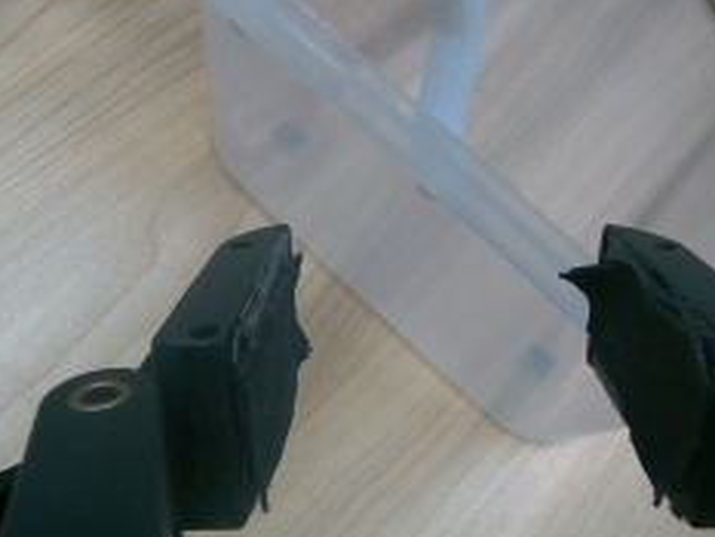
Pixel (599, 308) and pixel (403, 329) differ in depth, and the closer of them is pixel (599, 308).
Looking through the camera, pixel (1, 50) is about 10 in away.
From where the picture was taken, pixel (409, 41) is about 11 in away.
